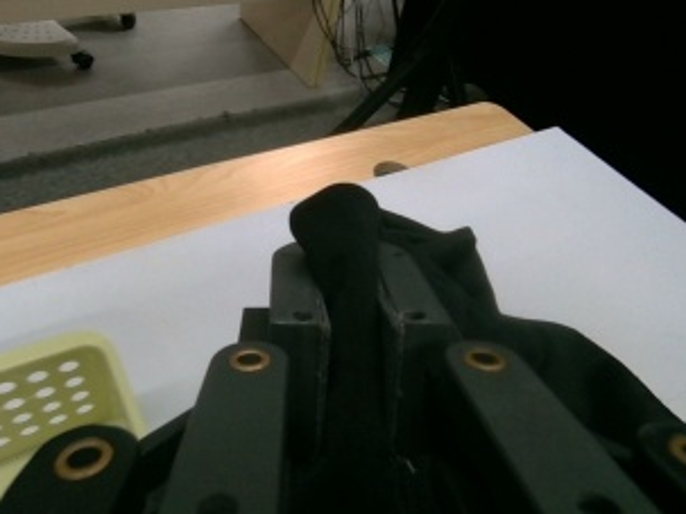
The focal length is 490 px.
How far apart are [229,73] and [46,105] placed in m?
0.618

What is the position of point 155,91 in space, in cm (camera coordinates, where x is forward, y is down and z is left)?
(154.1, -54.1, 61.5)

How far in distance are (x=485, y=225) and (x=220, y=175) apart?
0.267 m

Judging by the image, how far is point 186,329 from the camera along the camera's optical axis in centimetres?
34.6

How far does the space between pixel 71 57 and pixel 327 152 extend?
1405 mm

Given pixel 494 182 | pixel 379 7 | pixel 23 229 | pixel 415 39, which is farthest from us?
pixel 379 7

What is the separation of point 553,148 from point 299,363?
24.40 inches

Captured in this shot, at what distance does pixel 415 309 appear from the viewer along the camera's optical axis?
0.083m

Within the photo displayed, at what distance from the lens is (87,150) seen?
1307mm

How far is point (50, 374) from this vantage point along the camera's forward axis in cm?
23.5

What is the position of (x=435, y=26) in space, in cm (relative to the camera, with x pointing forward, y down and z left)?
(140.6, -64.8, -25.6)

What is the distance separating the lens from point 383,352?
86 millimetres

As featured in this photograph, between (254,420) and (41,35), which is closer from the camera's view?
(254,420)

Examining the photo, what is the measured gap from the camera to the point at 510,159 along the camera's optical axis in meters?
0.586

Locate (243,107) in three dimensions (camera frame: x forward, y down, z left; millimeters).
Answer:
(1588, -492, 330)

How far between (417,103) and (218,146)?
66.8 cm

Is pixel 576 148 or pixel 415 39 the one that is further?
pixel 415 39

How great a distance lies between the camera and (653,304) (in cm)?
47.9

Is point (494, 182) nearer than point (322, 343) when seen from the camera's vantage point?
No

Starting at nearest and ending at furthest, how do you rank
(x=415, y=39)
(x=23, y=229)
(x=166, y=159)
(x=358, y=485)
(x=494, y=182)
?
(x=358, y=485)
(x=23, y=229)
(x=494, y=182)
(x=166, y=159)
(x=415, y=39)

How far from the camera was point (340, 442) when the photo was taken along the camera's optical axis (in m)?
0.082

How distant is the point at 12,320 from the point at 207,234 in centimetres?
15.9

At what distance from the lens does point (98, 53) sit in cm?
161.4
